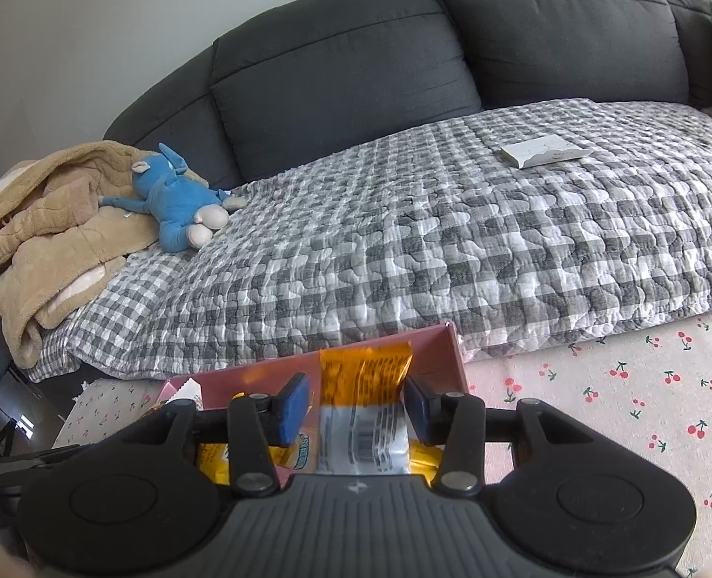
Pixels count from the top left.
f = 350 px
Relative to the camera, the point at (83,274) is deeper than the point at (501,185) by 0.28 m.
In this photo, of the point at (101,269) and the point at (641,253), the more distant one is the point at (101,269).
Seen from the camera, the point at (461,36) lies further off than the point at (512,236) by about 0.33 m.
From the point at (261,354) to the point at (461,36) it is 0.72 m.
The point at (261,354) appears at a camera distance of 0.30 m.
